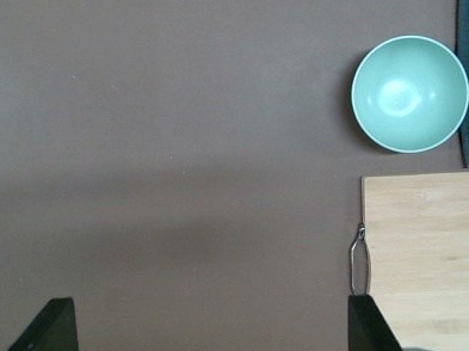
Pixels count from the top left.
If the cutting board @ (468, 270) were shoved to the left across the picture, would it head toward the edge or the middle?
the middle
Someone sees this photo reflected in a mirror. Which half, left or right, should they look at to find the cutting board @ (468, 270)?
left
With the camera turning leftward, would whatever is at the centre of the current view leave the shot earlier or later than the mint-green bowl @ (409, 85)?
later
